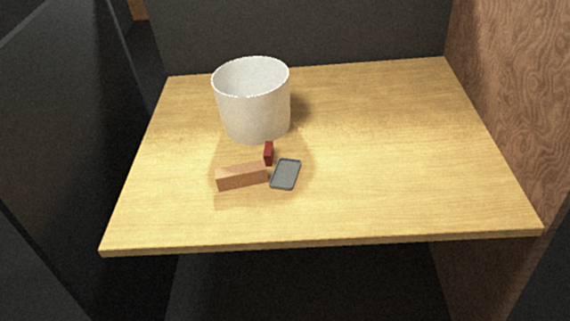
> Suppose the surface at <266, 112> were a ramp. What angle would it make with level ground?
About 88°
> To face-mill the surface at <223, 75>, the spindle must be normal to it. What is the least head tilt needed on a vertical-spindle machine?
About 89°
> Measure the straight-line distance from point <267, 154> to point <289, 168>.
About 0.07 m
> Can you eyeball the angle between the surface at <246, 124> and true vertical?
About 3°
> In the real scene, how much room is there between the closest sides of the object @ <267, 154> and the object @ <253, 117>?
About 0.03 m
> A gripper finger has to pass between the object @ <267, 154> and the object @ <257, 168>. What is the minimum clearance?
About 0.02 m
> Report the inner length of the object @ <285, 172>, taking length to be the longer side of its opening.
About 0.10 m
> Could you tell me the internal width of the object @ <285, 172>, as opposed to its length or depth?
About 0.06 m
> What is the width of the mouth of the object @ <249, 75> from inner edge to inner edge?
About 0.21 m
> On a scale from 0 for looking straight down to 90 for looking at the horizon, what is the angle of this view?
About 48°
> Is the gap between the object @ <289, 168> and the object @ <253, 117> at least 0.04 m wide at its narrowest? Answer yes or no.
Yes
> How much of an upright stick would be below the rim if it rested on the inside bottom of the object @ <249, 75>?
About 0.17 m
